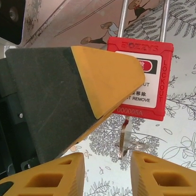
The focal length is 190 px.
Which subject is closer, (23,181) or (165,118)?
(23,181)

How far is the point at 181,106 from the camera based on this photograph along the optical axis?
0.541 feet

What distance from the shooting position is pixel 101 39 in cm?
19.9

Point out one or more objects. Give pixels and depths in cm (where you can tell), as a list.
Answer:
- padlock (154, 87): 10.4 cm
- silvery key (124, 141)

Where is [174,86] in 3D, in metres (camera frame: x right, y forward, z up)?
(0.070, 0.168, 0.011)

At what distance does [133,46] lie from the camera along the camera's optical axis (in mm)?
107

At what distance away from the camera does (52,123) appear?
8.6 cm

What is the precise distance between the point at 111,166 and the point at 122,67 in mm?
156

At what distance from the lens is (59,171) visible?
7.3cm

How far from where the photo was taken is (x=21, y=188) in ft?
0.206

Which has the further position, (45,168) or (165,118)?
(165,118)

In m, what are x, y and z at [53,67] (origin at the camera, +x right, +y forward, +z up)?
(-0.020, 0.087, 0.014)

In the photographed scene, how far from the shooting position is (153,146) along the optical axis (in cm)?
18.4

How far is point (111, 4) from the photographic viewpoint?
147mm

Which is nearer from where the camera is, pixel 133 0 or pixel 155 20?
pixel 133 0

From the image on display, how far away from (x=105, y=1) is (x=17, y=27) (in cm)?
6.9

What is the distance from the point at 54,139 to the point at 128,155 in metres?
0.136

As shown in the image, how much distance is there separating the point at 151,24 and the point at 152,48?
8.8 centimetres
